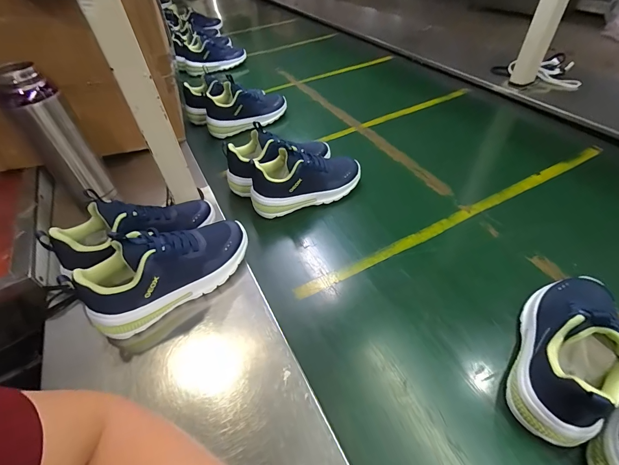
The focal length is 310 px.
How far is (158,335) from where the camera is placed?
16.03 inches

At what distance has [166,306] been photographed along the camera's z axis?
1.293 feet

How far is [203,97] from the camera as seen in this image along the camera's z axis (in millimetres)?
771

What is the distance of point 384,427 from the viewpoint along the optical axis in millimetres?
333

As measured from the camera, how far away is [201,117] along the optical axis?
798 mm

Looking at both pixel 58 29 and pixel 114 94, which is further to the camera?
pixel 114 94

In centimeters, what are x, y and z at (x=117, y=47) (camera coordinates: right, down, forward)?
(-22.2, -21.3, 36.3)

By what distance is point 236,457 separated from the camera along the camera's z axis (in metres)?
0.30

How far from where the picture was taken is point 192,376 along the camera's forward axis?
355 millimetres

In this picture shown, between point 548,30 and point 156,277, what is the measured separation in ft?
2.99

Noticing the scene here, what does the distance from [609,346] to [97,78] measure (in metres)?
0.80

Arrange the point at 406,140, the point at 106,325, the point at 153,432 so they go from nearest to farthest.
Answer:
the point at 153,432, the point at 106,325, the point at 406,140

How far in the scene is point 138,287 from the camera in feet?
1.18

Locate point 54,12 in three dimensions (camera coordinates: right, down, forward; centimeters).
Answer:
(-38.8, -33.5, 47.7)

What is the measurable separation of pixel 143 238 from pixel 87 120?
397 mm

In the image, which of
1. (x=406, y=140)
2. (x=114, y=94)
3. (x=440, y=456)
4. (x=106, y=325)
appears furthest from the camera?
(x=406, y=140)

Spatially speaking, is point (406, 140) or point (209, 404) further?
point (406, 140)

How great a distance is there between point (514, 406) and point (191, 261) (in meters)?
0.40

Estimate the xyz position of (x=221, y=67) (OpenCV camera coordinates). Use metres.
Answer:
(-0.296, -0.557, 1.057)

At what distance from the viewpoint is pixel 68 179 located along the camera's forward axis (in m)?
0.56

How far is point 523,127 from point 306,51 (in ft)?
2.61

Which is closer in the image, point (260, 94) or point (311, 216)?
point (311, 216)

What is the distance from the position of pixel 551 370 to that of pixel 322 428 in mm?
225
